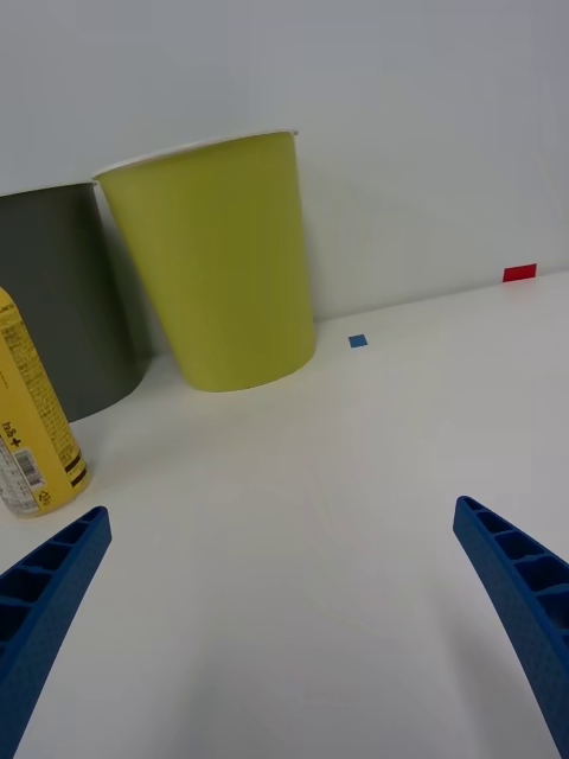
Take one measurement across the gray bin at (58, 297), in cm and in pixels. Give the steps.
Real size ≈ 22.7 cm
Edges: (26, 192), (125, 396)
Size in pixels = √((125 - 26)² + (396 - 192)²) = 227 px
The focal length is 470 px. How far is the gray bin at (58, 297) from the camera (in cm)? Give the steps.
Distance from the camera = focal length · real size / size in pixels = 470 · 22.7 / 227 = 47.0 cm
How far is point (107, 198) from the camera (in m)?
0.433
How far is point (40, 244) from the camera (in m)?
0.427
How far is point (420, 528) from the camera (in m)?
0.259
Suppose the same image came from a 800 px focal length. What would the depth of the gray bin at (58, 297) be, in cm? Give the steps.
Distance from the camera = focal length · real size / size in pixels = 800 · 22.7 / 227 = 80.0 cm
